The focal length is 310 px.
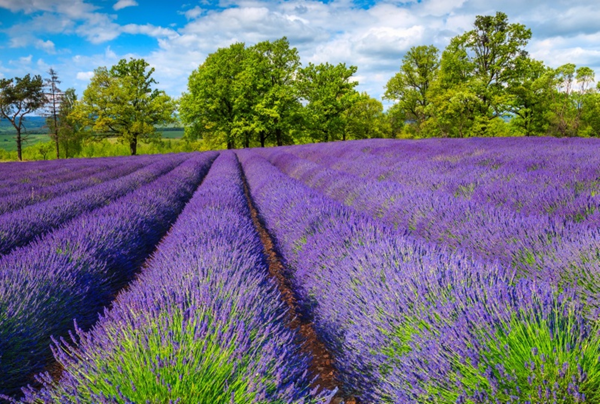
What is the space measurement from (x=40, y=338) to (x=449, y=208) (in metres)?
3.40

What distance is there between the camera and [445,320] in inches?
47.5

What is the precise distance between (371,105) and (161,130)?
29.4 metres

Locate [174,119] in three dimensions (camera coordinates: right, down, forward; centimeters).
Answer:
(-1205, -796, 2992)

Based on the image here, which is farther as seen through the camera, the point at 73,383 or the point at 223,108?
the point at 223,108

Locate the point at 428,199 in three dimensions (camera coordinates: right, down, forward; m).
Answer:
(1.38, -0.03, 3.36)

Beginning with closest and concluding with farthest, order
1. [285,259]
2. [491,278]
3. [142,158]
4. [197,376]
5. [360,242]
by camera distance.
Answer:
1. [197,376]
2. [491,278]
3. [360,242]
4. [285,259]
5. [142,158]

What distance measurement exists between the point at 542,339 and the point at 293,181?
16.2ft

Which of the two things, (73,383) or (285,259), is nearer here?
(73,383)

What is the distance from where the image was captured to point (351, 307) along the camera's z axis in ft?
5.44

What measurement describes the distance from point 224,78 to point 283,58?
641 centimetres

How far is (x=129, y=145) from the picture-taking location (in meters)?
32.6

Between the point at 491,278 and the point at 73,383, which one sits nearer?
the point at 73,383

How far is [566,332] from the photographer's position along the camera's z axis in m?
1.06

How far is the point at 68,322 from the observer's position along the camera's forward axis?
2.25m

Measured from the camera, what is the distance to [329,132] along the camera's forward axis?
110ft

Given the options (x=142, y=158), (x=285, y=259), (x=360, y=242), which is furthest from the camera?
(x=142, y=158)

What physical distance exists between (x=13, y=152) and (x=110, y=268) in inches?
2076

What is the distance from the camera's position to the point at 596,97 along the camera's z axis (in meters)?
27.0

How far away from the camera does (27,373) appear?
1868 mm

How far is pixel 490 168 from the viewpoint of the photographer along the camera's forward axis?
5.16 meters

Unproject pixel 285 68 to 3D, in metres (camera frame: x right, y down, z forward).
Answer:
(-1.42, -13.30, 31.09)

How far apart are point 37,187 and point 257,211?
18.2 feet
